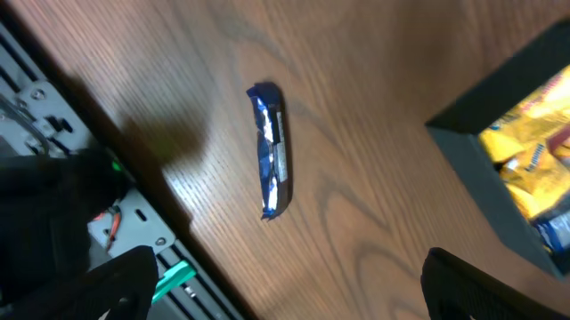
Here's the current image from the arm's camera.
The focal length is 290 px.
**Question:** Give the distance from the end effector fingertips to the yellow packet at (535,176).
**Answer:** 305 millimeters

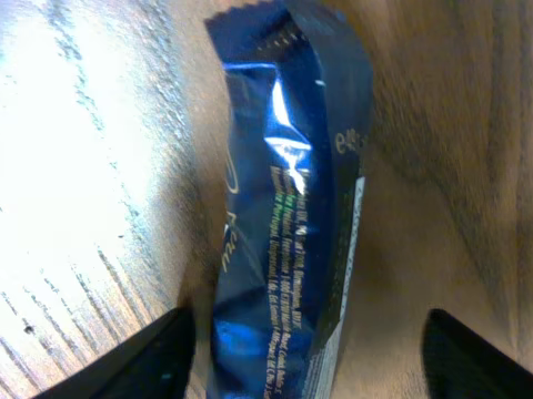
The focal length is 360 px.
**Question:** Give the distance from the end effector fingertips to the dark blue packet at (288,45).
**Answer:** 69 millimeters

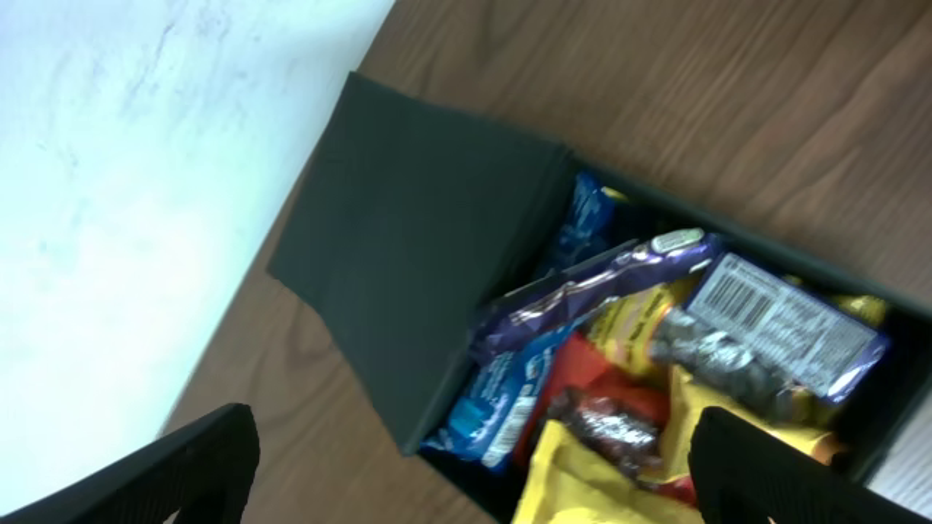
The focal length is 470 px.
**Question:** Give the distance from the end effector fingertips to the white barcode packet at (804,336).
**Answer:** 195 millimeters

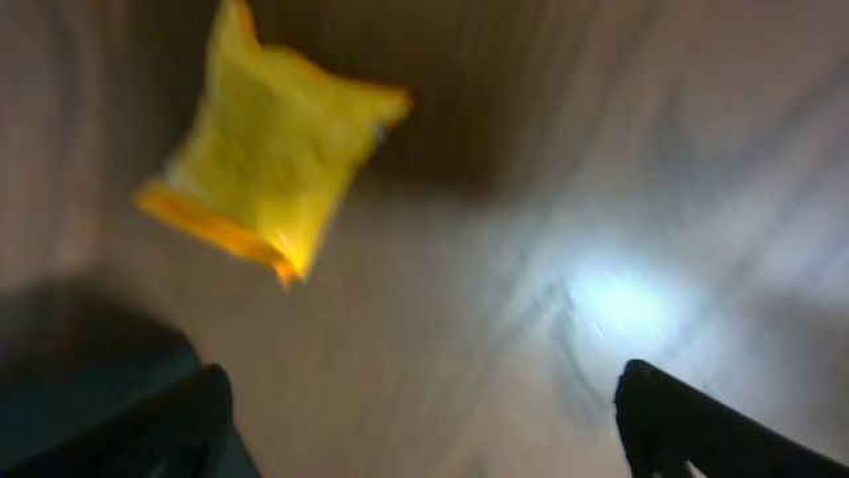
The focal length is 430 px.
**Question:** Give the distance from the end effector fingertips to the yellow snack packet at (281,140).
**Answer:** 83 millimeters

